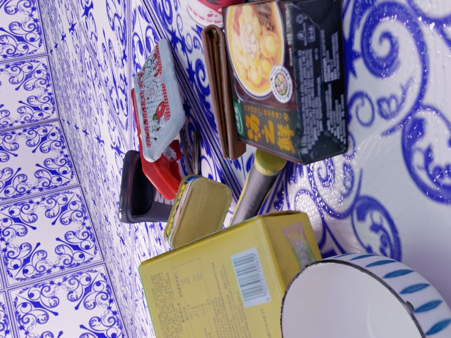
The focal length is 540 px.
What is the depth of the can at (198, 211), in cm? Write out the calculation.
Opposite edges: (197, 175), (171, 249)
Real span ≈ 9.6 cm
Span in the image = sqrt((197 - 171)^2 + (249 - 175)^2) = 78 px
Distance = focal length * real span / span in the image = 540 * 9.6 / 78 = 66.5 cm
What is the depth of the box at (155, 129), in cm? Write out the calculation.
Opposite edges: (151, 54), (172, 200)
Real span ≈ 20.0 cm
Span in the image = sqrt((172 - 151)^2 + (200 - 54)^2) = 148 px
Distance = focal length * real span / span in the image = 540 * 20.0 / 148 = 73.0 cm
